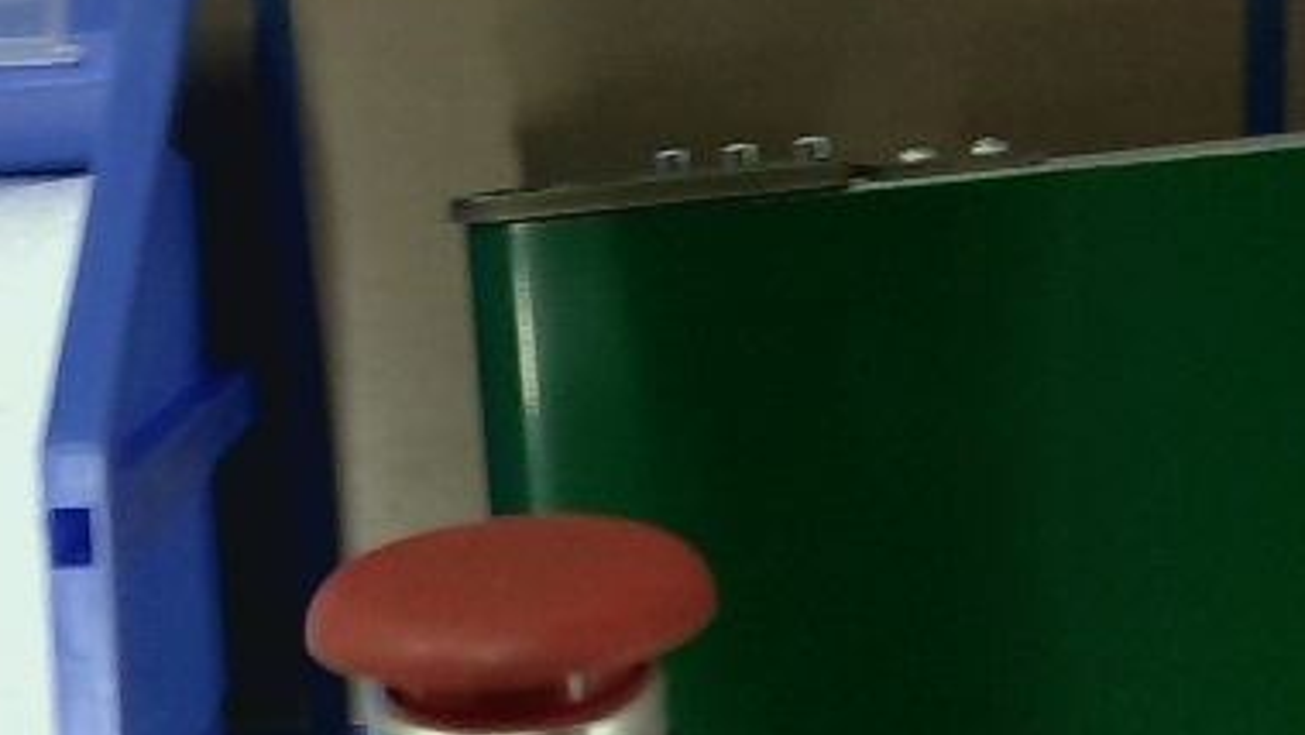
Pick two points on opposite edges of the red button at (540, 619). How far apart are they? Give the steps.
Real size ~ 3.9 cm
Opposite edges: (310, 619), (709, 619)
Size in pixels = 709 - 310 = 399 px
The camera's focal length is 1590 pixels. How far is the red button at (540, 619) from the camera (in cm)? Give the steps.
Depth = focal length * real size / size in pixels = 1590 * 3.9 / 399 = 15.5 cm
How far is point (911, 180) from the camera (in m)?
0.325
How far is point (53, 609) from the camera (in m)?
0.272
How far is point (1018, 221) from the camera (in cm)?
32.4
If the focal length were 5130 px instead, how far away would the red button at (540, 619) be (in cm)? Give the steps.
Depth = focal length * real size / size in pixels = 5130 * 3.9 / 399 = 50.1 cm
